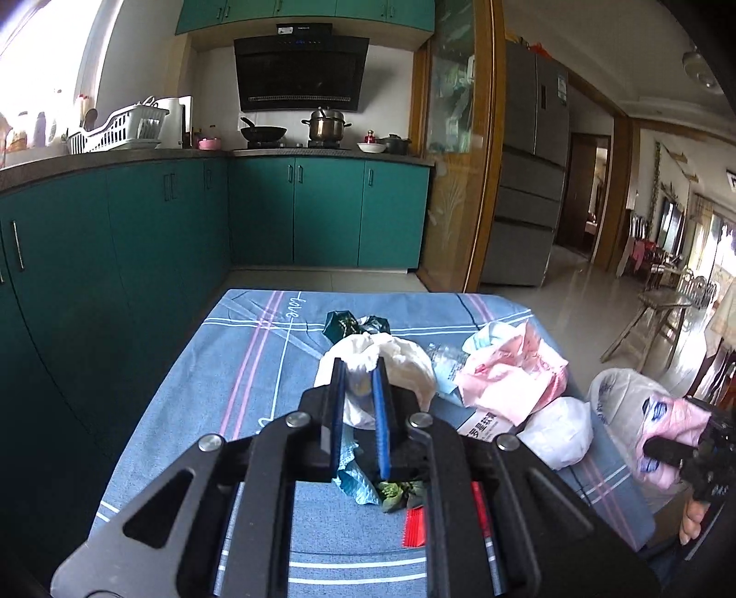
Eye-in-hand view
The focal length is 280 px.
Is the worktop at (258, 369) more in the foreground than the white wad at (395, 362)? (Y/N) N
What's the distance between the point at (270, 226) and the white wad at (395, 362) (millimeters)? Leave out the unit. 1718
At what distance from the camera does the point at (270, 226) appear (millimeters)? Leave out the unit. 1690
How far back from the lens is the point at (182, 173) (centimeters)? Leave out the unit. 93.4
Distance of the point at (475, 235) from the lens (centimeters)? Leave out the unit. 123.8
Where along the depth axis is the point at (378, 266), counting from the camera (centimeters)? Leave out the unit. 192.0
